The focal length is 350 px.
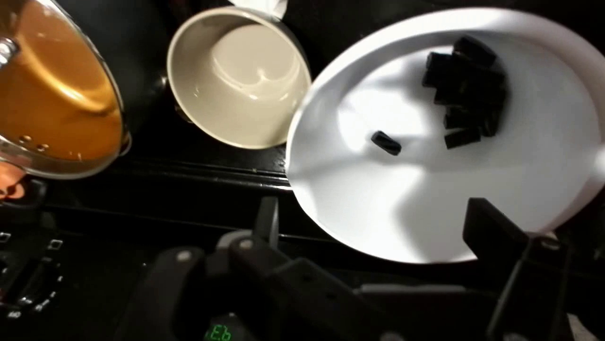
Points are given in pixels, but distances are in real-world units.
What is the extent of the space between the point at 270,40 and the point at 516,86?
0.922 ft

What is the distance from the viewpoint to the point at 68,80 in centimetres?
46.8

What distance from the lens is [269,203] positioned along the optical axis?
14.8 cm

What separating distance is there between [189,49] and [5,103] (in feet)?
0.789

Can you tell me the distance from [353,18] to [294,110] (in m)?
0.121

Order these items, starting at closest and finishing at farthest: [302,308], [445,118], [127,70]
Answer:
[302,308] → [127,70] → [445,118]

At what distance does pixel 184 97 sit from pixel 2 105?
223mm

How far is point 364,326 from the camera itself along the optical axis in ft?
0.237

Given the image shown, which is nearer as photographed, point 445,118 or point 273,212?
point 273,212

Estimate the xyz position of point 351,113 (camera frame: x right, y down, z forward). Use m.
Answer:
(0.060, -0.074, 0.446)

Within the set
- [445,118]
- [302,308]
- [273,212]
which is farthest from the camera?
[445,118]

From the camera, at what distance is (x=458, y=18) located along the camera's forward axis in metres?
0.255

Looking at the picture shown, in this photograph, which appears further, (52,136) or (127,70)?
(52,136)

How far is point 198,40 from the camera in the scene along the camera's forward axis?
14.85 inches

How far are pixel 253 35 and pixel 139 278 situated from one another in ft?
1.053

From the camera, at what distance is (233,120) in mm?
434

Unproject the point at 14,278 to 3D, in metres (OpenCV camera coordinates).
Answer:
(-0.324, 0.120, 0.387)

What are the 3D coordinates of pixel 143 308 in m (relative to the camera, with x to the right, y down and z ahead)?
(-0.040, 0.034, 0.086)

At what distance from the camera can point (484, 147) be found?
43.0 cm

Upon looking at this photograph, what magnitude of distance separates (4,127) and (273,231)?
440 millimetres

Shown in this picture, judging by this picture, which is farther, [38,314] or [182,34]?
[38,314]

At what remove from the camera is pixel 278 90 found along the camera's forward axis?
43.9 cm

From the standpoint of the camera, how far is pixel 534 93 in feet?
1.204
